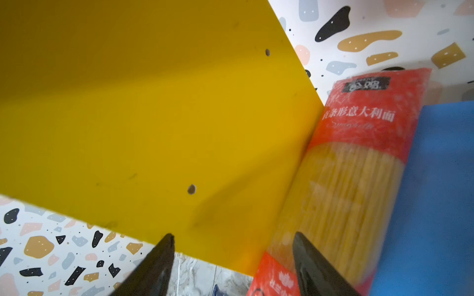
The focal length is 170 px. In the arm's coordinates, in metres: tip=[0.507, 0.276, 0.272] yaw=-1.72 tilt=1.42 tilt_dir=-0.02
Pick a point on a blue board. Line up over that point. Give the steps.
Blue board: at (427, 260)
Spot straight below the gripper: (284, 271)
Offset right in the picture ≈ 0.083 m
Offset up in the picture ≈ -0.003 m
Picture right, in the arm's axes = (cos(yaw), sin(yaw)) = (cos(-1.72), sin(-1.72)) = (-0.149, -0.989)
Picture up, in the arm's axes = (-sin(yaw), cos(yaw)) = (0.989, -0.149)
Move = offset right × picture right + offset up × picture up = 0.083 × (-0.149, -0.989) + (-0.003) × (0.989, -0.149) = (-0.015, -0.082) m
Target = tip + move = (0.507, 0.276) + (-0.015, -0.082) = (0.492, 0.194) m
Length of the move = √((-0.015)² + (-0.082)²) = 0.083 m
Lined up before moving (within 0.02 m)? 0.083 ≥ 0.02, so no
